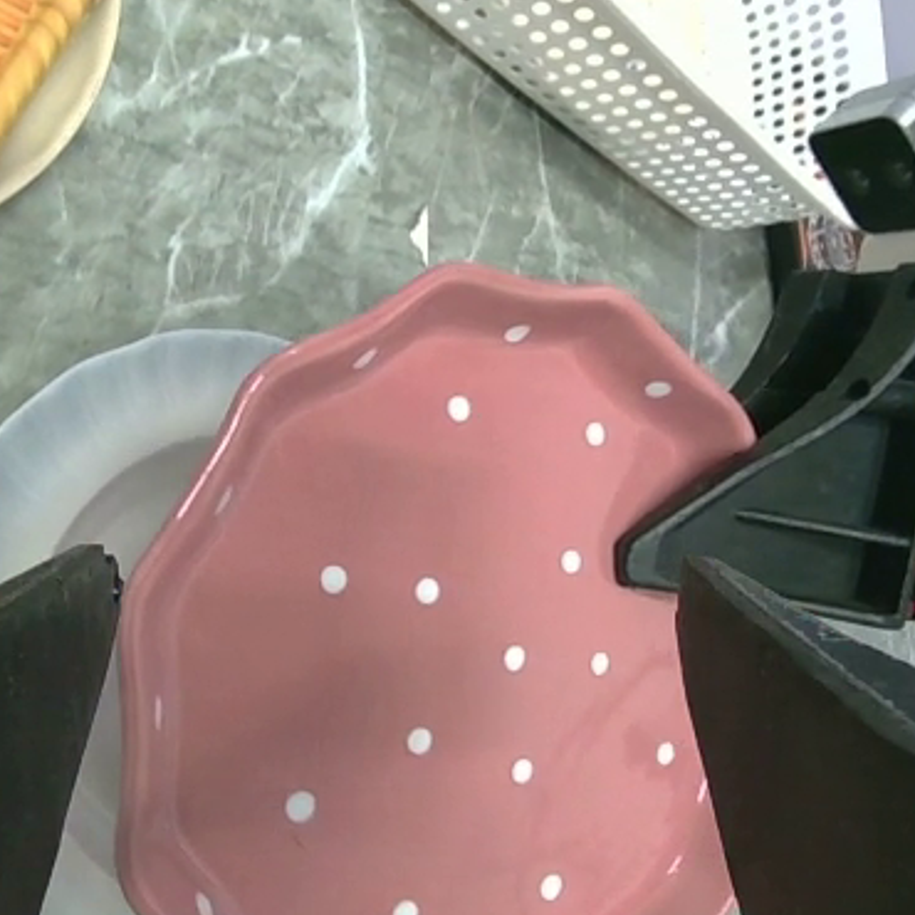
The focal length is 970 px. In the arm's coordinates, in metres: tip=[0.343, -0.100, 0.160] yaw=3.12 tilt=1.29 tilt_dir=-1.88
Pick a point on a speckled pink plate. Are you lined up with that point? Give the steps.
Speckled pink plate: at (419, 812)
Going straight down, the gripper lands at: (167, 612)
Offset right in the picture ≈ 0.069 m
Offset up in the picture ≈ -0.041 m
Picture right, in the arm's axes = (cos(yaw), sin(yaw)) = (cos(3.12), sin(3.12)) = (-1.000, 0.022)
Picture up, in the arm's axes = (-sin(yaw), cos(yaw)) = (-0.022, -1.000)
Move = offset right × picture right + offset up × picture up = 0.069 × (-1.000, 0.022) + (-0.041) × (-0.022, -1.000) = (-0.068, 0.043) m
Target = tip + move = (0.343, -0.100) + (-0.068, 0.043) = (0.275, -0.057) m
Distance to move = √((-0.068)² + 0.043²) = 0.080 m
Lined up (within 0.02 m)? 0.080 ≥ 0.02, so no
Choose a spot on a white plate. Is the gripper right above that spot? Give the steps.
White plate: at (55, 112)
Going straight down, the gripper lands at: (167, 612)
Offset right in the picture ≈ -0.017 m
Offset up in the picture ≈ 0.140 m
Picture right, in the arm's axes = (cos(yaw), sin(yaw)) = (cos(3.12), sin(3.12)) = (-1.000, 0.022)
Picture up, in the arm's axes = (-sin(yaw), cos(yaw)) = (-0.022, -1.000)
Move = offset right × picture right + offset up × picture up = -0.017 × (-1.000, 0.022) + 0.140 × (-0.022, -1.000) = (0.014, -0.140) m
Target = tip + move = (0.343, -0.100) + (0.014, -0.140) = (0.357, -0.240) m
Distance to move = √(0.014² + (-0.140)²) = 0.141 m
Lined up (within 0.02 m)? 0.141 ≥ 0.02, so no
